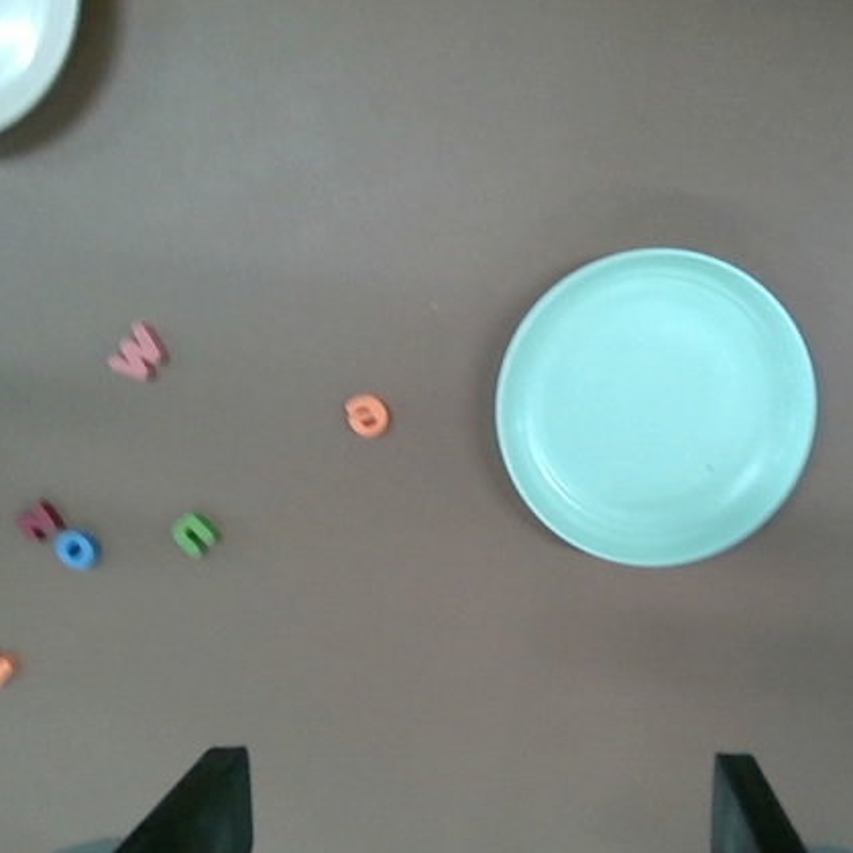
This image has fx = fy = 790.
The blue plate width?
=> About 198 millimetres.
